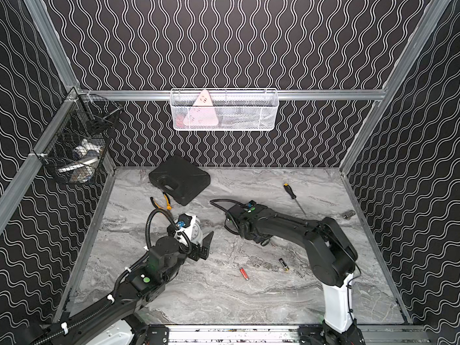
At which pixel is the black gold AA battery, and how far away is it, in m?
(286, 268), 0.901 m
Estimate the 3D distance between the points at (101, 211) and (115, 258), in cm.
27.3
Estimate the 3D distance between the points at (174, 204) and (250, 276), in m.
0.447
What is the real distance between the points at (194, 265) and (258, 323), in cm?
29.6
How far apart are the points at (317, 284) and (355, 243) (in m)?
0.250
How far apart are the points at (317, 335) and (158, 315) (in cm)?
51.2
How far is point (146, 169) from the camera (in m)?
1.229
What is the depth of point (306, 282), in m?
0.879
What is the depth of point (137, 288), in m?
0.583
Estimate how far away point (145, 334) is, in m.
0.672
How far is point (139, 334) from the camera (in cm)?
65.7
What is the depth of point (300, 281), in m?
0.880
